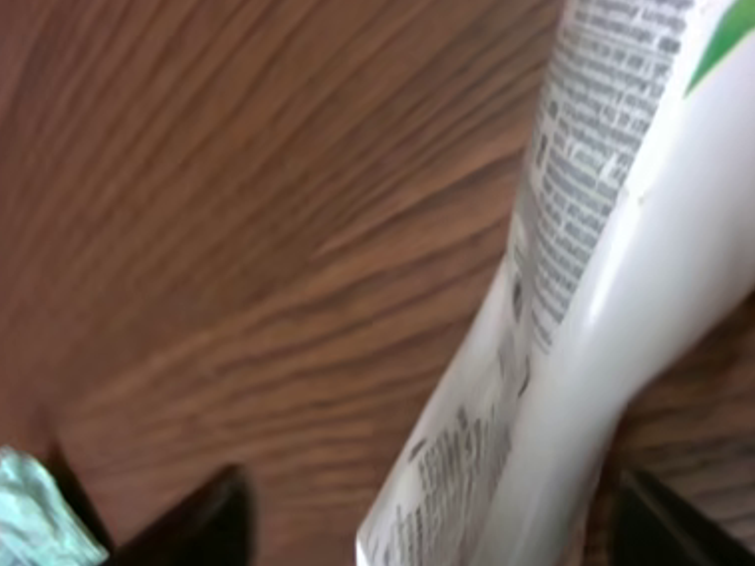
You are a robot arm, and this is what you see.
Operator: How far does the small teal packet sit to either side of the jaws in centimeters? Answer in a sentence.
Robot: The lateral move that lines the hand up with the small teal packet is 16.8 cm left.
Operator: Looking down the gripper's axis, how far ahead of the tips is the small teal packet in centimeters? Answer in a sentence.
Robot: The fingertips would draw even with the small teal packet after a forward move of 11.7 cm.
